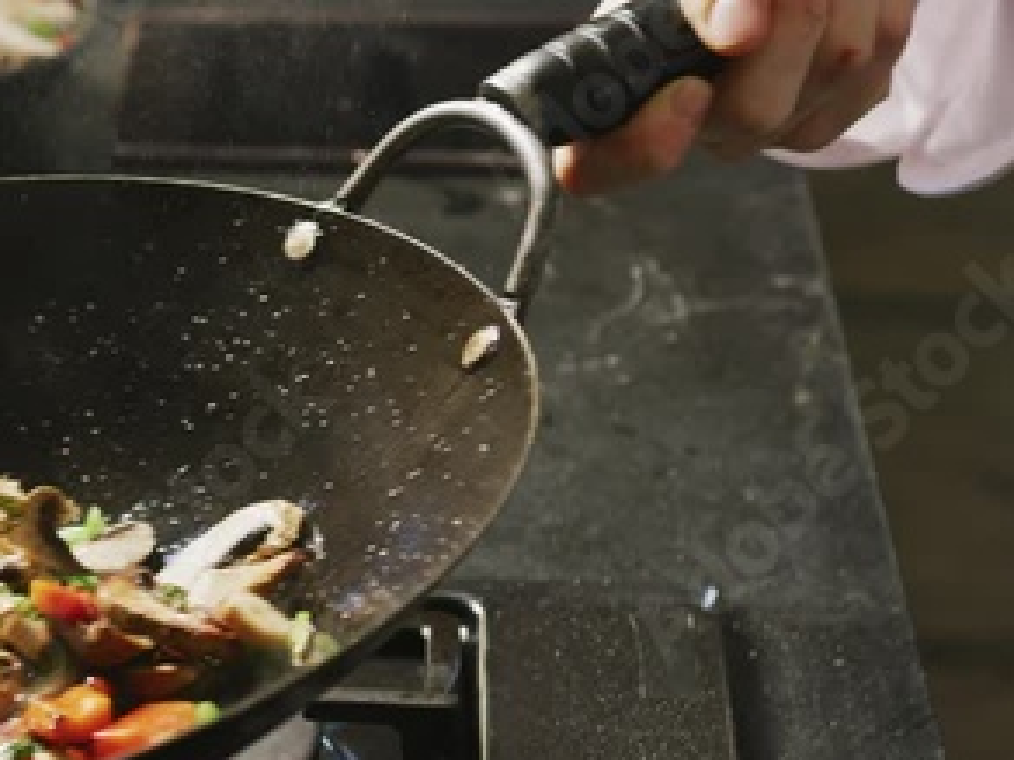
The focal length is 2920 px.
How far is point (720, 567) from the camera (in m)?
0.91
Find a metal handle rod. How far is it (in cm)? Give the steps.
Pixel: (526, 161)
Endpoints: (397, 126), (550, 234)
Apparent size = sqrt((550 - 397)**2 + (234 - 126)**2) = 187 px
Physical size ~ 4.8 cm
Depth = focal length * physical size / apparent size = 2920 * 4.8 / 187 = 75.0 cm
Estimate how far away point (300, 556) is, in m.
0.81
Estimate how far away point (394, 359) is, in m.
0.81
